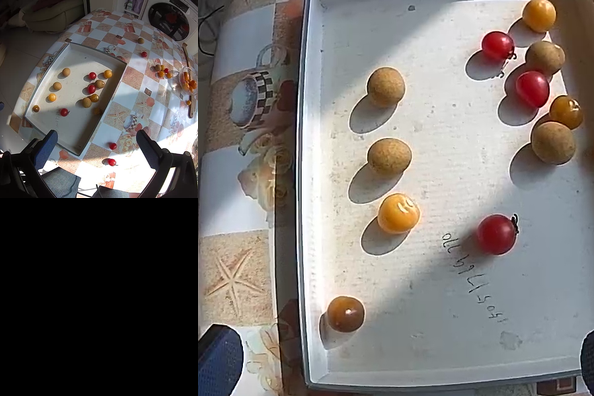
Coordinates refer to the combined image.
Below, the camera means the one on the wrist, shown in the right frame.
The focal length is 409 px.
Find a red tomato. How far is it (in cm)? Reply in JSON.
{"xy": [497, 235], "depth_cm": 22.7}
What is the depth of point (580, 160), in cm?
24.8
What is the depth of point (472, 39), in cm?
27.8
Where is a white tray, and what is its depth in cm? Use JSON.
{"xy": [459, 354], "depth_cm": 23.6}
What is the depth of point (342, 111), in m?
0.282
